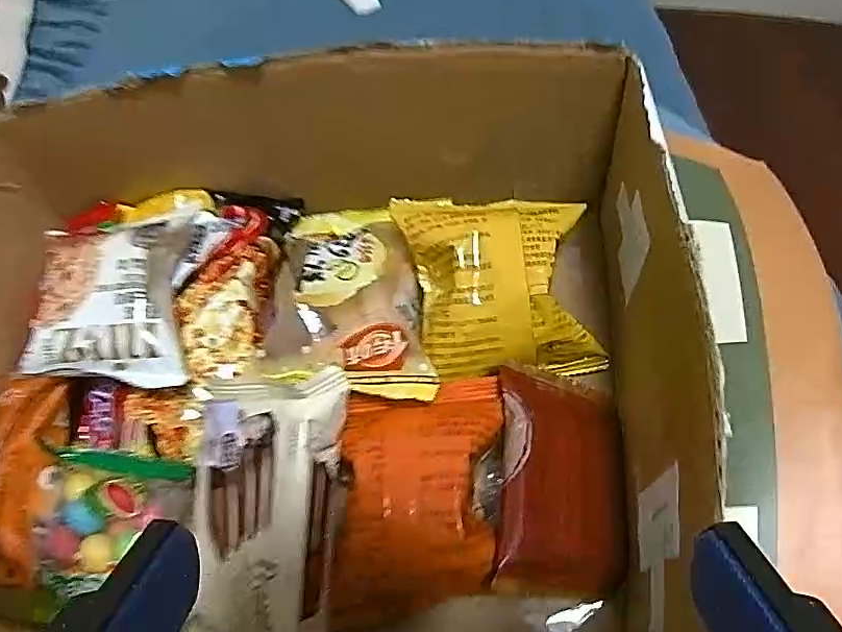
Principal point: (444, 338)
[request] Relative to the camera, where is the yellow packet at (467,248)? Axes are x right, y down, z forward; units are cm.
[reply] (1.1, -3.8, 25.2)
[request] With the camera at the origin and axes x right, y down, z forward, what are the coordinates of the orange snack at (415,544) in cm?
[reply] (-0.8, 6.7, 21.1)
